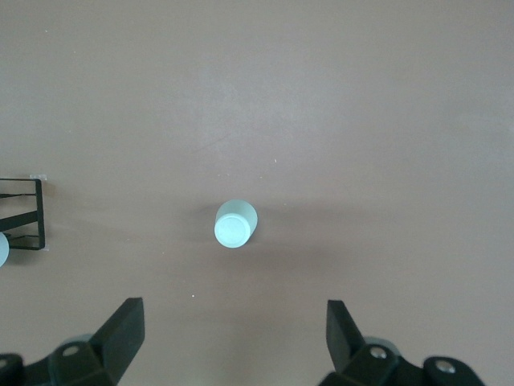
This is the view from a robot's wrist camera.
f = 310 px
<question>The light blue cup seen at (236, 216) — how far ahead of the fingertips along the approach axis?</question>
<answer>13 in</answer>
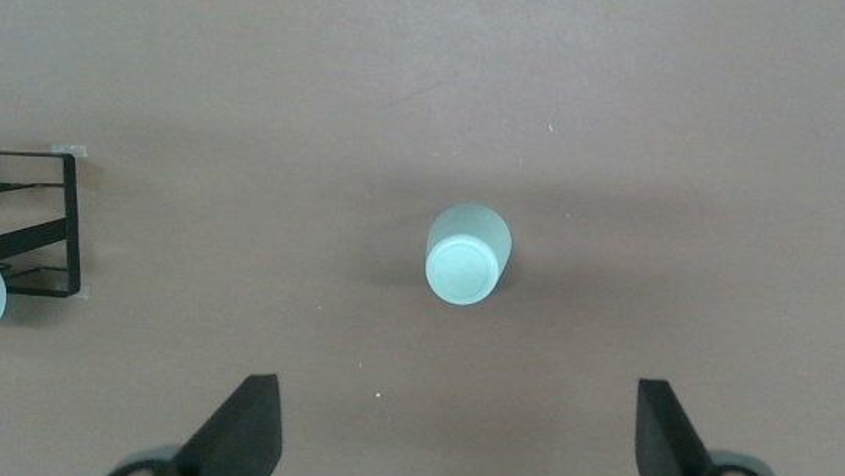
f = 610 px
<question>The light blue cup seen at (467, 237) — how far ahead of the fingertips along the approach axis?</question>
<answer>12 in</answer>
